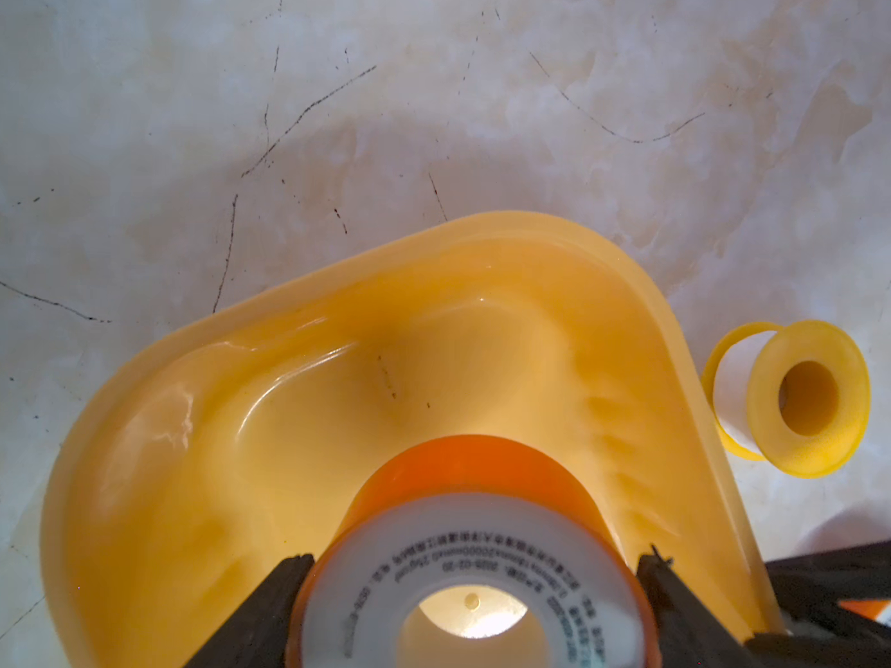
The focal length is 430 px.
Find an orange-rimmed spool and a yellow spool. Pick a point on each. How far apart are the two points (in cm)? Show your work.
Orange-rimmed spool: pixel (470, 514), depth ≈ 7.1 cm
Yellow spool: pixel (809, 386), depth ≈ 17.3 cm
Difference across the image ≈ 13.8 cm
Depth difference = 17.3 - 7.1 = 10.2 cm
Straight-line distance = √(difference across the image² + depth difference²) = √(13.8² + 10.2²) = 17.2 cm
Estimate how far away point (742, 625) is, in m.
0.126
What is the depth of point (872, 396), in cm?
19.0
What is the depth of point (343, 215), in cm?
16.2
